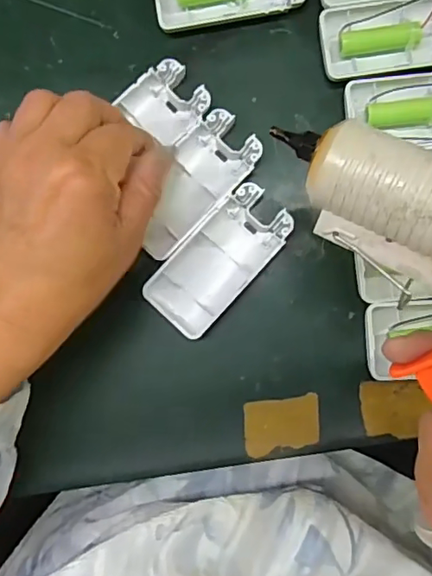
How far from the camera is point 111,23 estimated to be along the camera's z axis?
34.4 centimetres

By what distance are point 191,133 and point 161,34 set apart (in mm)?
73

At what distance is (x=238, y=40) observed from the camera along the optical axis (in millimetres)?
339

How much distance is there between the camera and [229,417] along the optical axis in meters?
0.34

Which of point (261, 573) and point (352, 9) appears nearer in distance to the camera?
point (261, 573)

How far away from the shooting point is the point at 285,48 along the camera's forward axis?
33.5 centimetres

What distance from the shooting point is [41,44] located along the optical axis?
347mm

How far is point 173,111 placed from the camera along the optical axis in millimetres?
340

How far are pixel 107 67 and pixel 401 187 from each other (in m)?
0.23

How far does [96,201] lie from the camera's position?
25.4cm

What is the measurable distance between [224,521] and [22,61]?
0.985 ft

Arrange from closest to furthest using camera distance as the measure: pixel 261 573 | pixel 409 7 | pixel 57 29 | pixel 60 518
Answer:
pixel 261 573 < pixel 409 7 < pixel 57 29 < pixel 60 518

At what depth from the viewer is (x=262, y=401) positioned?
0.34 meters

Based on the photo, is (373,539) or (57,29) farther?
(57,29)

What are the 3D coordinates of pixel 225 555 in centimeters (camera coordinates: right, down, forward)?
(0.5, 12.6, 26.2)

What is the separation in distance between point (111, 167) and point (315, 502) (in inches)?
7.74

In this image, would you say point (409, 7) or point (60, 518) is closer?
point (409, 7)

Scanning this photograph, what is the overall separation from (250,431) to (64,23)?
287mm

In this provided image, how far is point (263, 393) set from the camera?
0.34 m

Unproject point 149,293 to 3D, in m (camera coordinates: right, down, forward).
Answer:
(-0.039, 0.003, 0.325)

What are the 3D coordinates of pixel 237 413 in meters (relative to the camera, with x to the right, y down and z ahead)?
(0.013, 0.076, 0.335)

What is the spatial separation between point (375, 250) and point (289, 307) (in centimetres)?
12.1

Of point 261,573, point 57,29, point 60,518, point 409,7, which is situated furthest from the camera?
point 60,518
